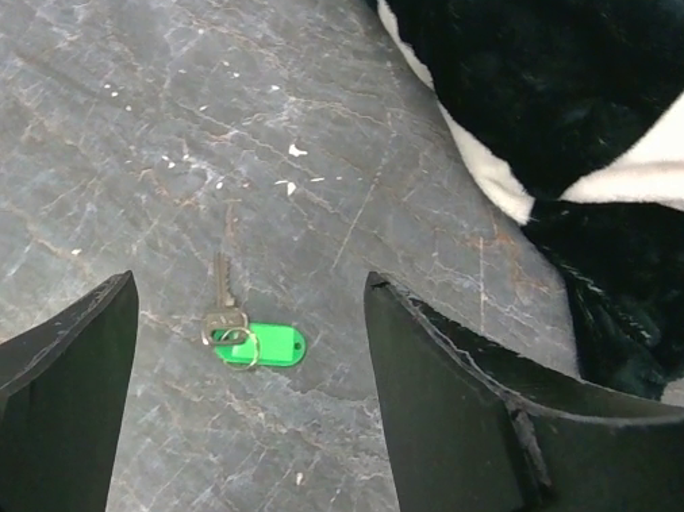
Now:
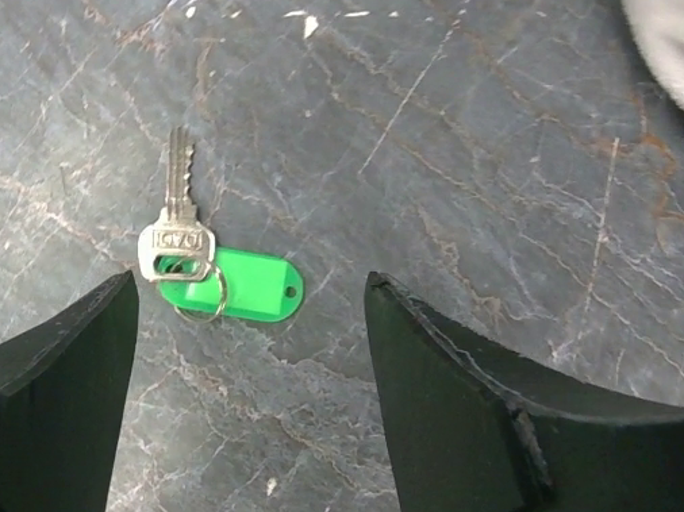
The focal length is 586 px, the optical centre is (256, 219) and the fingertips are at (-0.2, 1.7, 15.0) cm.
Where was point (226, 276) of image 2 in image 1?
[256, 339]
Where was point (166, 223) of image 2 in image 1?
[216, 310]
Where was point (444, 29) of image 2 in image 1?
[369, 184]
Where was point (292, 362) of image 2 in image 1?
[303, 392]
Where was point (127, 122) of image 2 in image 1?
[186, 251]
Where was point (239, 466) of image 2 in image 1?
[277, 466]
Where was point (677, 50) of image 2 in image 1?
[495, 184]
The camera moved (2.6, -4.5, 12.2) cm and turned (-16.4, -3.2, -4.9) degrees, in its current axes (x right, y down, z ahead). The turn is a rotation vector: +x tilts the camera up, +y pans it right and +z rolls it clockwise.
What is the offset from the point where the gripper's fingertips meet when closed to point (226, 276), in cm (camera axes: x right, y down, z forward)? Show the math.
In image 1: (256, 339)
Lens distortion: small
With the camera's turn undone = (256, 339) rotated by (16.4, 3.2, 4.9) degrees = (286, 171)
Disparity in y = 171 - 276 = -105 px
Pixels from centre = 171 - 219 = -48 px
Depth = (focal length * move down - pixels from centre * move ahead) / disparity = (586 * (-4.5) - (-48) * 12.2) / (-105) = (-2637 - (-585.6)) / (-105) = -2051.4 / (-105) = 19.5 cm
Right of the camera = (x - centre x) * depth / focal length = (226 - 256) * 19.5 / 586 = -1.0 cm
Down from the camera = (y - centre y) * depth / focal length = (276 - 219) * 19.5 / 586 = 1.9 cm
From the fingertips = (right, down, depth) - fingertips = (-1.0, 1.9, 19.5) - (-0.2, 1.7, 15.0) = (-0.8, 0.2, 4.5) cm
Is that point where the fingertips would close? no
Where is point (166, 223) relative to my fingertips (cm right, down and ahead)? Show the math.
In image 1: (216, 310)
Lens distortion: small
With the camera's turn undone = (216, 310) rotated by (16.4, 3.2, 4.9) degrees = (249, 139)
Disparity in y = 139 - 223 = -84 px
Pixels from centre = 139 - 219 = -80 px
Depth = (focal length * move down - pixels from centre * move ahead) / disparity = (586 * (-4.5) - (-80) * 12.2) / (-84) = (-2637 - (-976)) / (-84) = -1661 / (-84) = 19.8 cm
Right of the camera = (x - centre x) * depth / focal length = (166 - 256) * 19.8 / 586 = -3.0 cm
Down from the camera = (y - centre y) * depth / focal length = (223 - 219) * 19.8 / 586 = 0.1 cm
From the fingertips = (right, down, depth) - fingertips = (-3.0, 0.1, 19.8) - (-0.2, 1.7, 15.0) = (-2.8, -1.6, 4.8) cm
Is that point where the fingertips would close? no
